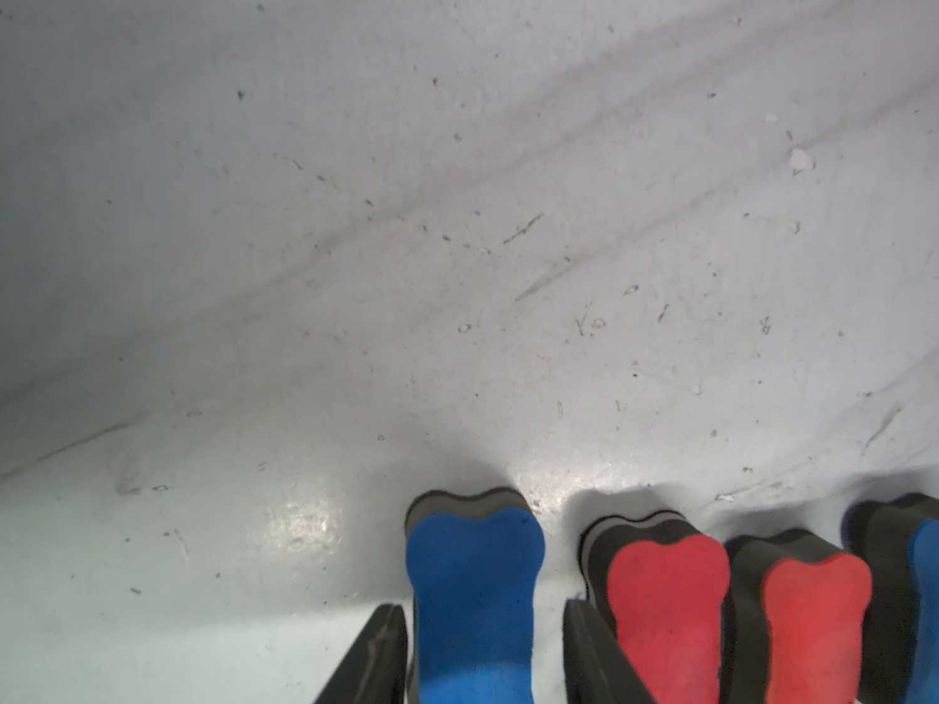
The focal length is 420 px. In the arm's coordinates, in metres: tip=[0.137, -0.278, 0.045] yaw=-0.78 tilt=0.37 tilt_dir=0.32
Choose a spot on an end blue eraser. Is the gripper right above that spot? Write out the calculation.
End blue eraser: pixel (472, 620)
Spot straight below the gripper: (469, 605)
Error right in the image ~ 0.001 m
Error up in the image ~ -0.004 m
Image right, in the arm's axes = (cos(yaw), sin(yaw)) = (cos(-0.78), sin(-0.78)) = (0.711, -0.703)
Image up, in the arm's axes = (-sin(yaw), cos(yaw)) = (0.703, 0.711)
Move = error right * image right + error up * image up = 0.001 * (0.711, -0.703) + (-0.004) * (0.703, 0.711) = (-0.002, -0.004) m
Target = tip + move = (0.137, -0.278) + (-0.002, -0.004) = (0.135, -0.282) m
Length of the move = sqrt((-0.002)**2 + (-0.004)**2) = 0.004 m
Lined up (within 0.02 m)? 0.004 < 0.02, so yes
